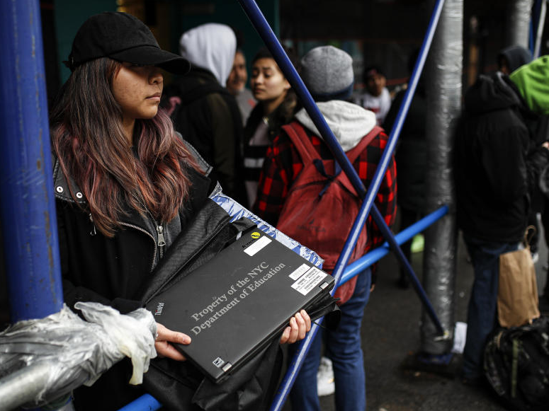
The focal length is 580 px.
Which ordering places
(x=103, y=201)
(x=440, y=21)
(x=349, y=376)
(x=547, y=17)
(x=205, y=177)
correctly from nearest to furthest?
(x=103, y=201) < (x=205, y=177) < (x=349, y=376) < (x=440, y=21) < (x=547, y=17)

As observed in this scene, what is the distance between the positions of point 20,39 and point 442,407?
2772 millimetres

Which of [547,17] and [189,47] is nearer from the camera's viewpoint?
[189,47]

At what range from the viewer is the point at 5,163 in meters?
1.01

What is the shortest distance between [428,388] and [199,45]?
7.96 feet

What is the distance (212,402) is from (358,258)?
3.89ft

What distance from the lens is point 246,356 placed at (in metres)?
1.36

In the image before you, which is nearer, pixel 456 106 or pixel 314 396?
pixel 314 396

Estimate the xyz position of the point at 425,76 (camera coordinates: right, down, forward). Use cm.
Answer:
(86, -73, 334)

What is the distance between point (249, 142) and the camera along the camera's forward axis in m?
3.37

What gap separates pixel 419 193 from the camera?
4640mm

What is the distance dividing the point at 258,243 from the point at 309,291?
19 cm

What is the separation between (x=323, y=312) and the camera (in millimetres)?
1590

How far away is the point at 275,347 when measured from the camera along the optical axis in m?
1.47

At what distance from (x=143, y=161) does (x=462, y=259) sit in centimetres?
453

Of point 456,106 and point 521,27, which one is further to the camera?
point 521,27

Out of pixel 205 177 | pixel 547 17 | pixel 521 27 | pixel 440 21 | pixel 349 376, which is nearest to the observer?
pixel 205 177

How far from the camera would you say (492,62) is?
1629 cm

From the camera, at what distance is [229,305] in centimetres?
143

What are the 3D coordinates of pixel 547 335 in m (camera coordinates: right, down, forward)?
(1.37, 0.65, 2.97)

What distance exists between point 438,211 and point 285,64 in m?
1.74

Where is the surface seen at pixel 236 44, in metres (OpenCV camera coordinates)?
(-0.26, -1.13, 4.10)

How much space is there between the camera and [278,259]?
1549 millimetres
